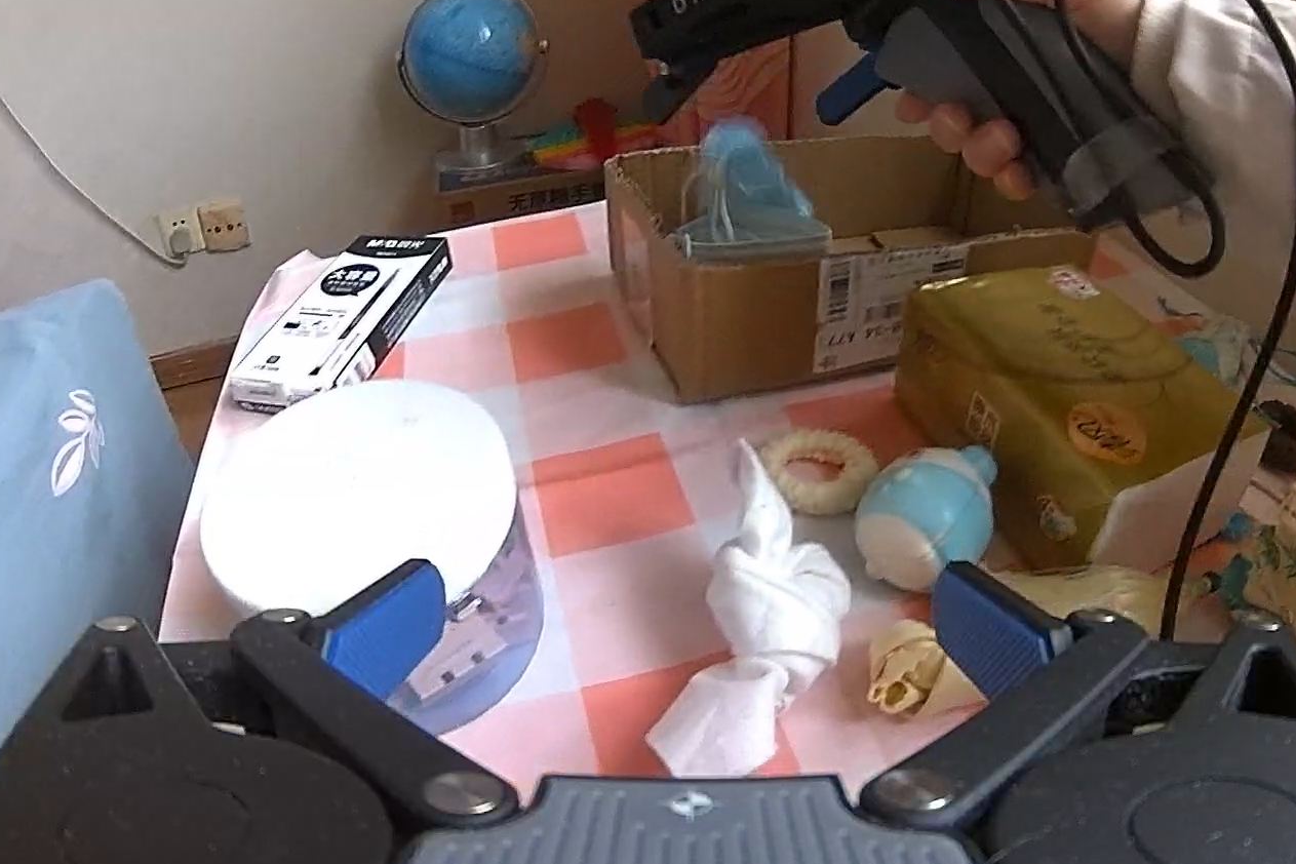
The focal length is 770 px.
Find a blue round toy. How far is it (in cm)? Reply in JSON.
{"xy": [929, 510], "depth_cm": 23.1}
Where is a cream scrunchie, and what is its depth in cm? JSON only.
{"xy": [837, 496], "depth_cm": 27.9}
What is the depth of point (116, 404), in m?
0.645
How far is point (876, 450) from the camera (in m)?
0.310
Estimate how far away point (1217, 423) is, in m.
0.228
